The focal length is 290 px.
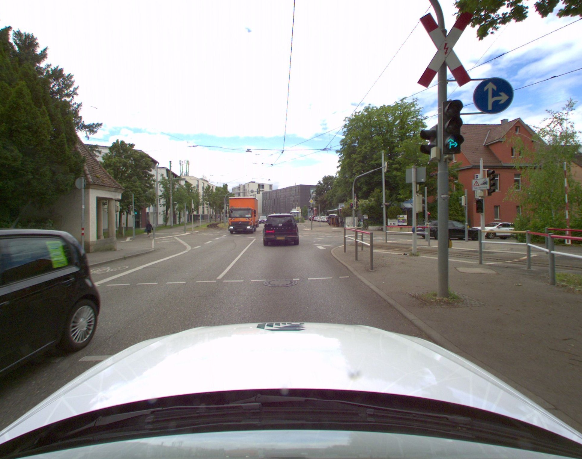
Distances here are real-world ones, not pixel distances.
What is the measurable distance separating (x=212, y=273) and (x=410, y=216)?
29.1 m

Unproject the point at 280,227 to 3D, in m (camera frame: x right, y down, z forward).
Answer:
(-0.56, -0.11, 14.45)

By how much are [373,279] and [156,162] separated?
157 ft

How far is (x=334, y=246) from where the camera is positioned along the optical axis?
1426cm

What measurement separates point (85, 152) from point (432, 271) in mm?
16250

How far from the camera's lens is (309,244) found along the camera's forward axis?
15393 millimetres

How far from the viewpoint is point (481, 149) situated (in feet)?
107

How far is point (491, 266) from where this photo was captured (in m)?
7.89

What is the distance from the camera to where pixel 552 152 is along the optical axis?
1686 centimetres

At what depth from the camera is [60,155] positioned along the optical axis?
1032 cm

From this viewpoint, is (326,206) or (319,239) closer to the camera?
(319,239)

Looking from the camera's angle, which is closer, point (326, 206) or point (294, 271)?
point (294, 271)

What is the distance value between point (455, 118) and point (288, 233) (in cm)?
1026

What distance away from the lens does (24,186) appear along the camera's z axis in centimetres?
949

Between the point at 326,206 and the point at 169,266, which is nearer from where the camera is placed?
the point at 169,266

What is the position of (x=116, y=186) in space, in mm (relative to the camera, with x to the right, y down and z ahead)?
(-8990, -2149, 14346)

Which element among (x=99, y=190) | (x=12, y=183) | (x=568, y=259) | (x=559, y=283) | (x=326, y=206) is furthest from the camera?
(x=326, y=206)

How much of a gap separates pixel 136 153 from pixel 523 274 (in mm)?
33290

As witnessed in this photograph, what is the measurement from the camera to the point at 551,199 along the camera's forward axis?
1638 cm

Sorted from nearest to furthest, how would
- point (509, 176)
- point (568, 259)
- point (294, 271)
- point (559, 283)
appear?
1. point (559, 283)
2. point (294, 271)
3. point (568, 259)
4. point (509, 176)

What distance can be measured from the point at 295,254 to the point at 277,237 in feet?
10.6

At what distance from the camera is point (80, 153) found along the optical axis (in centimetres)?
1186

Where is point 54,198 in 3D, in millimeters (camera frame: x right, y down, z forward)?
(-8988, -1168, 10539)
